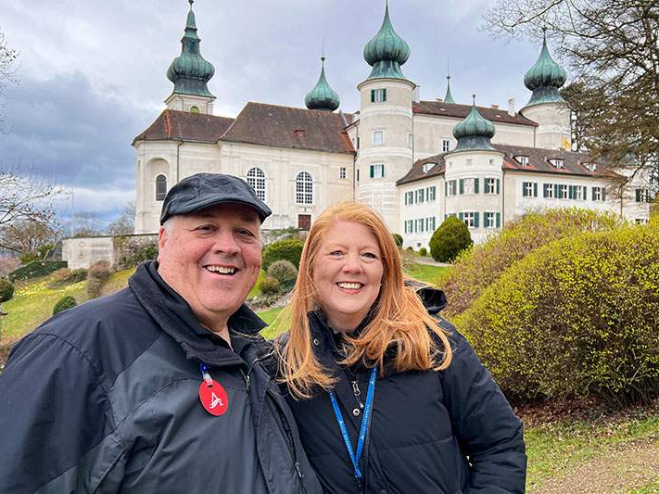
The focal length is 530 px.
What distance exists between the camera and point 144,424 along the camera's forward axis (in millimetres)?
1724

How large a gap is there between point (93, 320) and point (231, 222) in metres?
0.65

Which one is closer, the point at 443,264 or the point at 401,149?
the point at 443,264

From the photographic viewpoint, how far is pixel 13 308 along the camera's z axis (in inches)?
1428

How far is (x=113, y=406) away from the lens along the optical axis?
171cm

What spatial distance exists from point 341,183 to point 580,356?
5124 centimetres

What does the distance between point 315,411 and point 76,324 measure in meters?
1.11

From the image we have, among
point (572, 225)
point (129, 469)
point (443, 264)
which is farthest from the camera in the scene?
point (443, 264)

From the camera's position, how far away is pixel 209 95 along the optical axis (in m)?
68.2

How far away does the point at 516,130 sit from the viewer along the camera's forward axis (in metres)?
56.9

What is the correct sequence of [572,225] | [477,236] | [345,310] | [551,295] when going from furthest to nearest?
[477,236]
[572,225]
[551,295]
[345,310]

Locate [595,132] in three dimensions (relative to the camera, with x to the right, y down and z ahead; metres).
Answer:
(8.03, -3.47, 15.68)

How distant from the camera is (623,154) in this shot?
57.8ft

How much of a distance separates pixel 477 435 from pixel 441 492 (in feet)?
1.01

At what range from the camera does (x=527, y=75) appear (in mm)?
59457

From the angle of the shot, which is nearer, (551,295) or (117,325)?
(117,325)

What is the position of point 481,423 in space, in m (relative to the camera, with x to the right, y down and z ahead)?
(0.69, 0.80, 2.38)

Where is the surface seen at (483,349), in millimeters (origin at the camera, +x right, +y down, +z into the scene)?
(2069, 1383, 7025)

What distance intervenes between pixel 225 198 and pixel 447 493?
1581 millimetres

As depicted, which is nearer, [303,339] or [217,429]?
[217,429]

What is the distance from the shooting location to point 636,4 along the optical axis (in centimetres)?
1188

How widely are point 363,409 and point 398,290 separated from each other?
2.10 ft

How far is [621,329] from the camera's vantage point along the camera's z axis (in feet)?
20.2
